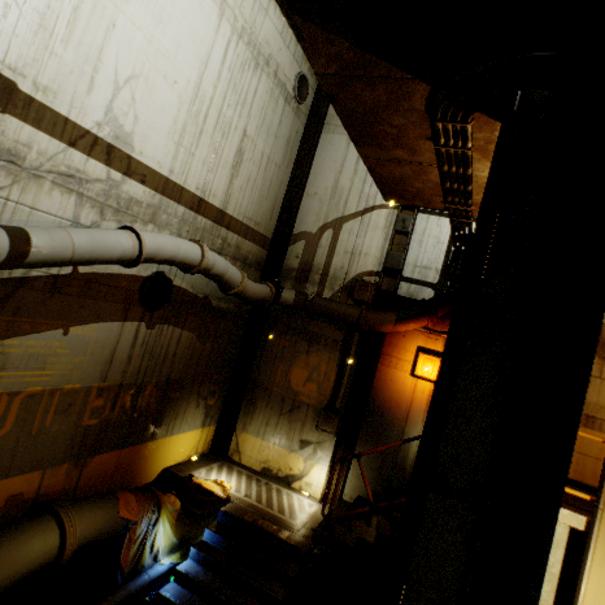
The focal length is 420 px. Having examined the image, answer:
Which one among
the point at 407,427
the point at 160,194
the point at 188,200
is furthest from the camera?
the point at 407,427

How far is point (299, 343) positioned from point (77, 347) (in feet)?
18.6

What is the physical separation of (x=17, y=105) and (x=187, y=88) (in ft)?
10.5

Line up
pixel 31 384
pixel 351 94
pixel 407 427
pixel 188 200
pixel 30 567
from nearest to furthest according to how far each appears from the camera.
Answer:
pixel 351 94 < pixel 30 567 < pixel 31 384 < pixel 188 200 < pixel 407 427

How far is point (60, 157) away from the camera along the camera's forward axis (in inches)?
242

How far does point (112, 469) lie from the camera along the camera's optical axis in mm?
8781

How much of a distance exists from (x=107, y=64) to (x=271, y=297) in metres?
5.73

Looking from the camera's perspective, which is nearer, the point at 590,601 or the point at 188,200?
the point at 590,601

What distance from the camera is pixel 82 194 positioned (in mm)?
6588

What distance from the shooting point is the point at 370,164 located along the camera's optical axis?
252 inches

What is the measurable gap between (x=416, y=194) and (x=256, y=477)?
8.20 m

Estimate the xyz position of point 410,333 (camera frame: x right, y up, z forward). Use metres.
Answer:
(2.77, -0.75, 10.42)

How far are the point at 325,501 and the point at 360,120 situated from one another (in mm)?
7491

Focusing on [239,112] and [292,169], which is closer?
[239,112]

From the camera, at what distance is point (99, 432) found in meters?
8.21

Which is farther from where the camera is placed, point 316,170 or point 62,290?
point 316,170

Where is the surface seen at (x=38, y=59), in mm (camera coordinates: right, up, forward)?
(-3459, 3218, 5525)

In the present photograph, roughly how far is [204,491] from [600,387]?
9067 mm

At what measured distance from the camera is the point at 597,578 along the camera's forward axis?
20.7 feet

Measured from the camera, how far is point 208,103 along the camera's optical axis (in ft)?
27.6

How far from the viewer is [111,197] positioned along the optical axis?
7046mm

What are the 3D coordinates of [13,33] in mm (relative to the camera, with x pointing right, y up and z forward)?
(-3565, 3353, 5208)

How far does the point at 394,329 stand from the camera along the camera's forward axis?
998cm
